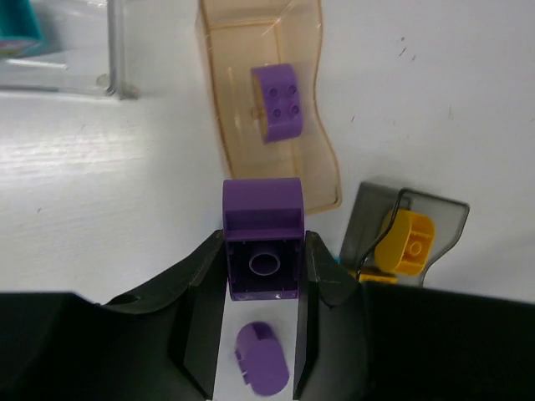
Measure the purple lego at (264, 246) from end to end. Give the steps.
Physical size ~ 5.2 cm
Endpoints: (262, 179), (266, 299)
Size in the image = sqrt((266 - 262)**2 + (299 - 179)**2) = 120 px
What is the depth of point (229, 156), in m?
0.283
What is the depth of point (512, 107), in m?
0.366
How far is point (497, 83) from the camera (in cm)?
35.3
